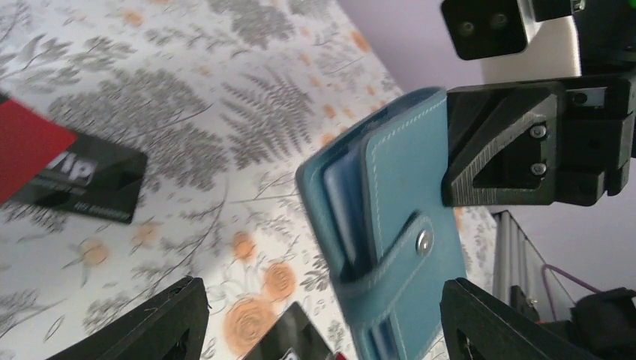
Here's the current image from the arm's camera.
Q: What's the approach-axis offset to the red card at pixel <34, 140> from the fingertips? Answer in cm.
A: 10 centimetres
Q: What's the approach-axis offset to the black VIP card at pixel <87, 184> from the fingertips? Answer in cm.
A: 10 centimetres
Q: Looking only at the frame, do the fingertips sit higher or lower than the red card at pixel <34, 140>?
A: lower
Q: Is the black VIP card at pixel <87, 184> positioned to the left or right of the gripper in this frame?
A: left
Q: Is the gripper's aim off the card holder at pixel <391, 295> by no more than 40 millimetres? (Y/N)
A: Y
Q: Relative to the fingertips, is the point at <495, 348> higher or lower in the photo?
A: lower
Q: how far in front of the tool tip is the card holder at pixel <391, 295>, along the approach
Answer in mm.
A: 17 millimetres
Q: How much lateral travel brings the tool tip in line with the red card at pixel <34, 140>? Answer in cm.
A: 16 centimetres to the left
